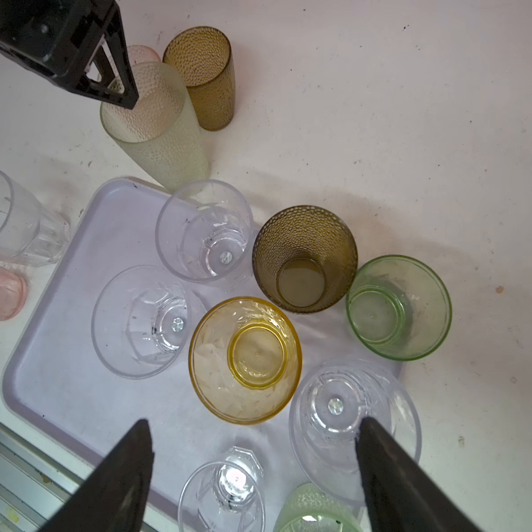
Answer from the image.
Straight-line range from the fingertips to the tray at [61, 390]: 316 mm.
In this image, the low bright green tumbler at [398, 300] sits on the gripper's right.
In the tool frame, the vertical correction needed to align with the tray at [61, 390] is 173 mm down.
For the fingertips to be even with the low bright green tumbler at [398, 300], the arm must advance 177 mm.
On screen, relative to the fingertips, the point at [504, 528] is lower.
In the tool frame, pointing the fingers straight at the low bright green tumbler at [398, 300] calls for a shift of 145 mm to the right and 69 mm down.
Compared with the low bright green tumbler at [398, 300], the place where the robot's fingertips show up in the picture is lower.
